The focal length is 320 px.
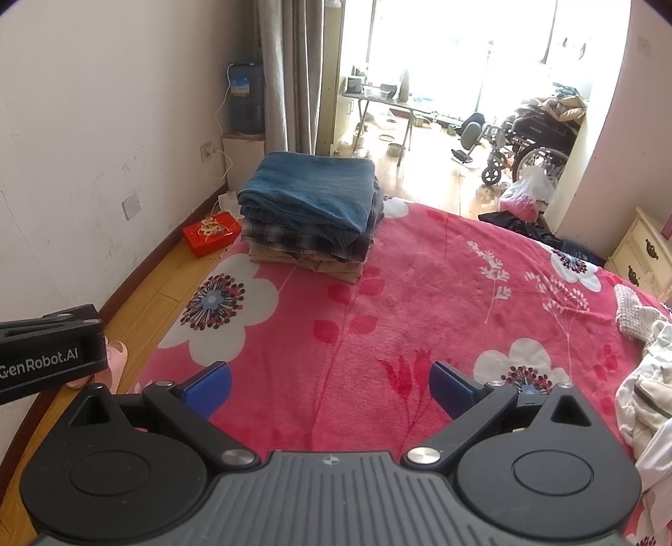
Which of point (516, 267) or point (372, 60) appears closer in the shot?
point (516, 267)

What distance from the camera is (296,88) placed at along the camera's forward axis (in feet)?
4.387

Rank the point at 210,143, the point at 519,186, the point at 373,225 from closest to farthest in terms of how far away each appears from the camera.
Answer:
the point at 373,225 < the point at 210,143 < the point at 519,186

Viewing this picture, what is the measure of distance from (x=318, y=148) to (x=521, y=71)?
2094 mm

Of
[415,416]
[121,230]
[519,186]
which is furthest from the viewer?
[519,186]

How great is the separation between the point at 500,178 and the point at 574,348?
1838mm

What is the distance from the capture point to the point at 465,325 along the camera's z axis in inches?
20.98

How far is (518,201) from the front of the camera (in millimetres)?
1649

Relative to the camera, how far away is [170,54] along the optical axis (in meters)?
0.866

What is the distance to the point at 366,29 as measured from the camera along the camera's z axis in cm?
180.3

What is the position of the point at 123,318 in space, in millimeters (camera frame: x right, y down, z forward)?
(-785, 160, 985)

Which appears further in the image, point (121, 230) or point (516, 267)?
point (121, 230)

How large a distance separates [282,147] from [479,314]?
122.1cm

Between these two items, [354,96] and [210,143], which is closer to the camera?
[210,143]

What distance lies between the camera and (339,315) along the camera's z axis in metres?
0.526

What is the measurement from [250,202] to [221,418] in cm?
36.0

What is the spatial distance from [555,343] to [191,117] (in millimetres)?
1457

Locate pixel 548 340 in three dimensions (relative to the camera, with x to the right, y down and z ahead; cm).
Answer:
(41.8, 12.7, 51.8)

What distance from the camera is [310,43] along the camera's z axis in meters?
1.219

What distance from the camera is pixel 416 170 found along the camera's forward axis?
2.072 m

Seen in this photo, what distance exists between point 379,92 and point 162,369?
191.3cm

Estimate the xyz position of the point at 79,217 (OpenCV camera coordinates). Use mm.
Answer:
(-805, -185, 756)

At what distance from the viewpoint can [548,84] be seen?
150.7cm
